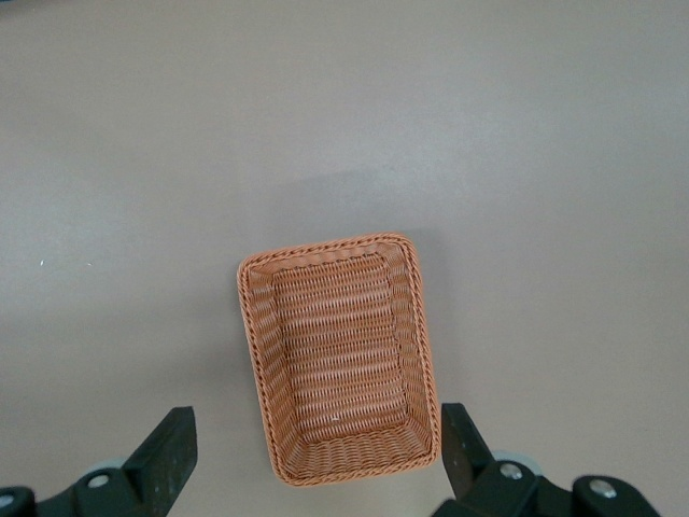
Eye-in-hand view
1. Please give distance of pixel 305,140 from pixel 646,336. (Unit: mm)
591 mm
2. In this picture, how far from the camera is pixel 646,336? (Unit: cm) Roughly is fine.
63 cm
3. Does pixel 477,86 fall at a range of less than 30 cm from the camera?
no
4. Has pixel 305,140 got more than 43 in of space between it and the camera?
no
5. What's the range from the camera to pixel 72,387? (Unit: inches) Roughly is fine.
25 in
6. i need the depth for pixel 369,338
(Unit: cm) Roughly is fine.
62 cm
